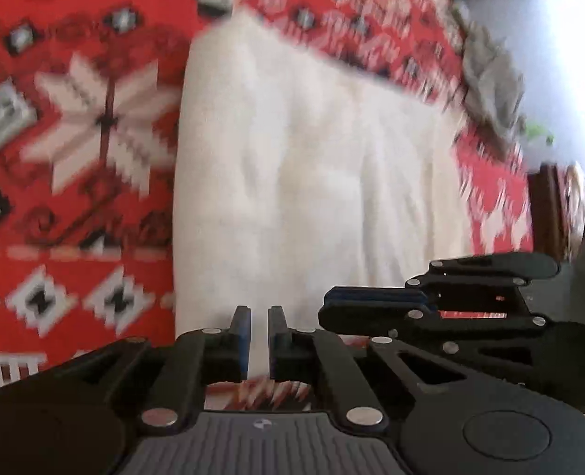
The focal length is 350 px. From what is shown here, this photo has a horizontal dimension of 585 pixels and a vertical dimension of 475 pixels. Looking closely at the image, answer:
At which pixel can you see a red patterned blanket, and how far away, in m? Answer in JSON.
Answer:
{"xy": [30, 119], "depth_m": 0.142}

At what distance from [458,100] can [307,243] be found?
32.2cm

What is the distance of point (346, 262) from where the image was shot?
241 millimetres

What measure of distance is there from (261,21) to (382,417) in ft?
0.89

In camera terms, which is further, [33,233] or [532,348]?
[33,233]

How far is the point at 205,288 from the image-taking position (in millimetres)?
178

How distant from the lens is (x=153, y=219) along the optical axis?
0.18m

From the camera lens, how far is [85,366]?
0.227ft

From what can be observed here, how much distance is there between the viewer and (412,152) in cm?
28.8

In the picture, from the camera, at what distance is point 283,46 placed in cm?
19.8

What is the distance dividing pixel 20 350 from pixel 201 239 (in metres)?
0.12

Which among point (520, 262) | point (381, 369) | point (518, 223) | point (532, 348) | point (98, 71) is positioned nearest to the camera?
point (381, 369)

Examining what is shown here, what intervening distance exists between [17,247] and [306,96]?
199mm

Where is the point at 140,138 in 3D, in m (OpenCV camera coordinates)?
(-0.086, -0.057, 0.179)

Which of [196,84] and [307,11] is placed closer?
[196,84]

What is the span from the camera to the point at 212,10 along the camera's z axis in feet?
0.69

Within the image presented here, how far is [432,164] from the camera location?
301 millimetres

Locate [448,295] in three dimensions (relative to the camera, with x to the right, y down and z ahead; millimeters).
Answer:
(93, 34, 190)
